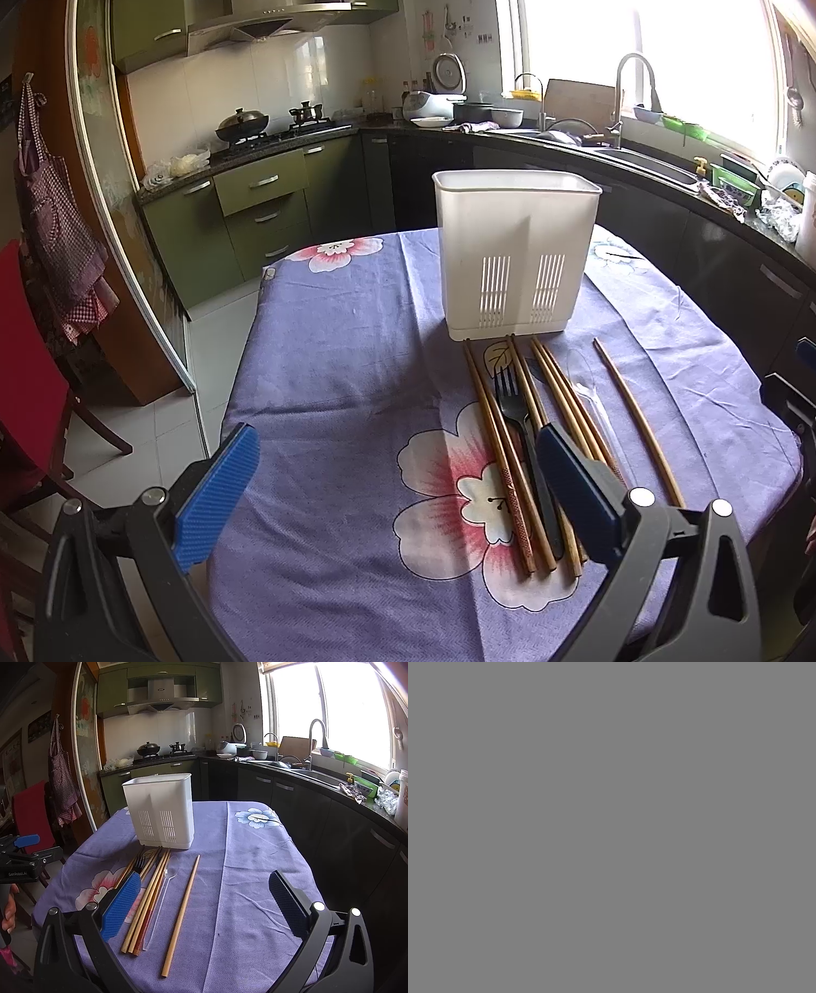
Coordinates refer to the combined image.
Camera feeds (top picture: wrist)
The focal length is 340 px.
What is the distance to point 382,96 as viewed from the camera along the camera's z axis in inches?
78.76

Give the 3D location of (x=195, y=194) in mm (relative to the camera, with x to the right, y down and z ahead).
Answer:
(-1041, -678, 1301)

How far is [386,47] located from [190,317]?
2201 mm

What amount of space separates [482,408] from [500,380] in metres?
0.04

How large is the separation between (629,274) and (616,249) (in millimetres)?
84

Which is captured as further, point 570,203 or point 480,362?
point 480,362

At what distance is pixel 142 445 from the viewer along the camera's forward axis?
1.01m

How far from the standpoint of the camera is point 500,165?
103.6 centimetres

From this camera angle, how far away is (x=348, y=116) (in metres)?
1.99

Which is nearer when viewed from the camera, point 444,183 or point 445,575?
point 445,575

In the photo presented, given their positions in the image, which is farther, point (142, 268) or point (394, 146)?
point (394, 146)

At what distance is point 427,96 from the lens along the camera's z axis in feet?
4.41

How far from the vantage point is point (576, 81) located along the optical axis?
1051 millimetres

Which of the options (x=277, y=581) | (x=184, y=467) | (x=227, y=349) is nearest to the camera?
(x=277, y=581)

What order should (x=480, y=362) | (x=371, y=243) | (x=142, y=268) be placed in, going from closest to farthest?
1. (x=480, y=362)
2. (x=371, y=243)
3. (x=142, y=268)

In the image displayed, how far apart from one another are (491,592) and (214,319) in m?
1.88

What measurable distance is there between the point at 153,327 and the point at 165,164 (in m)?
1.03

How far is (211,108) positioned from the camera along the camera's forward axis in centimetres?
147.5

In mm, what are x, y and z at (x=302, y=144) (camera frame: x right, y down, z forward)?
(-547, -986, 1502)

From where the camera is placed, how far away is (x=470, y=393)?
0.929 feet

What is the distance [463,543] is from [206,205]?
1.75 meters

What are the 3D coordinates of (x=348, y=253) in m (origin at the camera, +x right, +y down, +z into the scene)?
(-0.093, -0.121, 0.508)

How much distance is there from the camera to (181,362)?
3.786 feet
